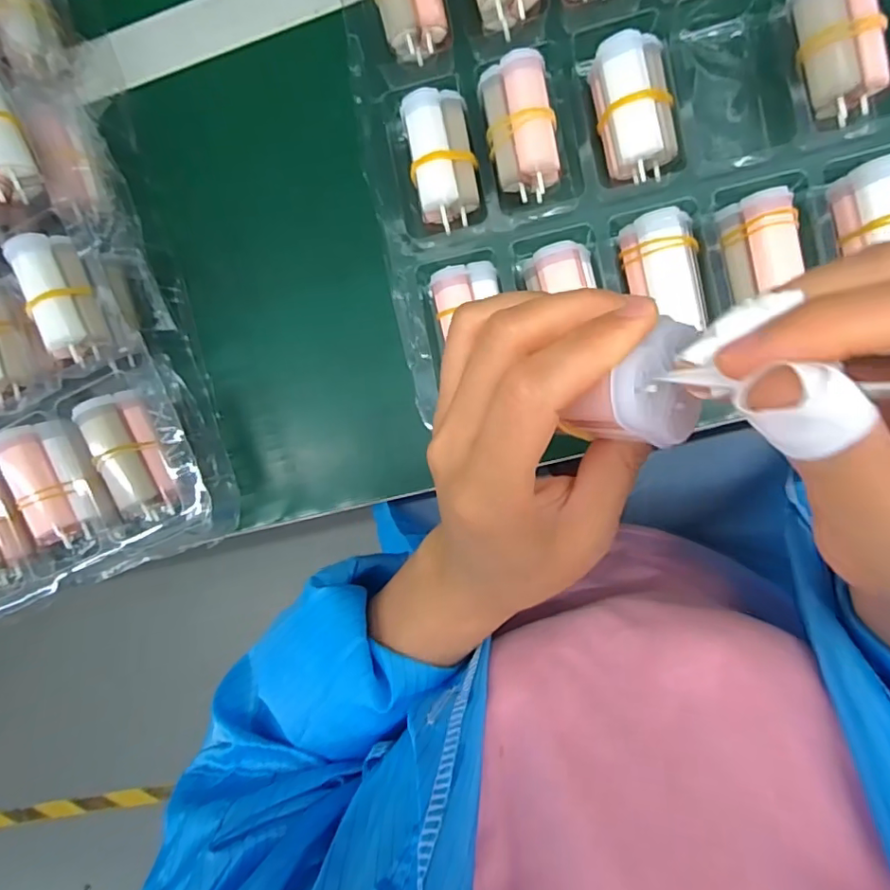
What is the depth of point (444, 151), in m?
0.289
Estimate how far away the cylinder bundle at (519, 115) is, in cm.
29.2
